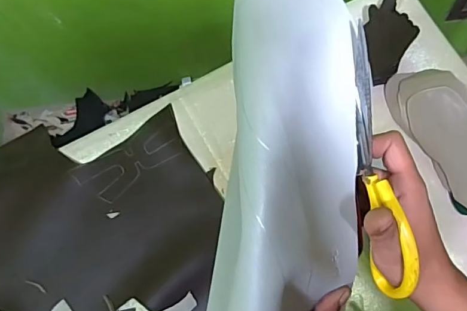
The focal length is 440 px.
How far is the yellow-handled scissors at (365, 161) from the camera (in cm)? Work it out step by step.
Edge pixels: (363, 27), (395, 300)
Actual span across the line of sight ≈ 20.6 cm
Apparent span = √((395 − 363)² + (300 − 27)²) = 275 px
Depth = focal length × actual span ÷ apparent span = 440 × 20.6 ÷ 275 = 33.0 cm
